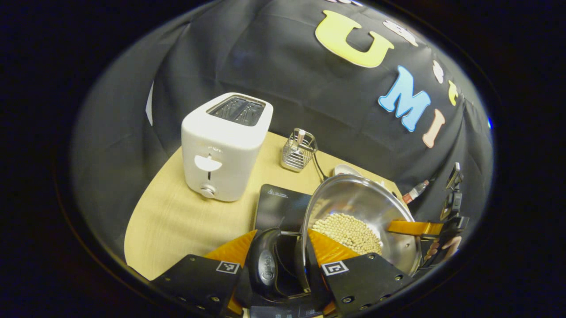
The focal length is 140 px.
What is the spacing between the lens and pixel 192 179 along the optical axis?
23.1 centimetres

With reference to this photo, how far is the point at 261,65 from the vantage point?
15.93 inches

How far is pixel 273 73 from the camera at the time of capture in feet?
1.416

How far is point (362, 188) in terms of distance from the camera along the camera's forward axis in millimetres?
252

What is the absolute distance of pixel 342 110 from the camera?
1.775ft

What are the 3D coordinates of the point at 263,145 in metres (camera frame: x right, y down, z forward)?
(-0.069, -0.067, 0.507)

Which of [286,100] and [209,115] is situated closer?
[209,115]

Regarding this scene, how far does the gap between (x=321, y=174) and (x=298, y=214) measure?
0.886 feet

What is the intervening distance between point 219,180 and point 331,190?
196mm

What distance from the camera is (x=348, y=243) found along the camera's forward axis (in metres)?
0.186

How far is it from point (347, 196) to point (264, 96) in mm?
488

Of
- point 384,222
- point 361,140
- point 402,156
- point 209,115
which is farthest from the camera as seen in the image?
point 402,156

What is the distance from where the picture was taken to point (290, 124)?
0.590m

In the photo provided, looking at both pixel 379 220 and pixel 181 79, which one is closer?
pixel 379 220

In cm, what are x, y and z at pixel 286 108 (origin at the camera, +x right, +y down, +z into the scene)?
(1.6, -24.6, 54.0)

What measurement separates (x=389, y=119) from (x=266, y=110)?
65.9 cm

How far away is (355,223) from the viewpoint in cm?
23.2
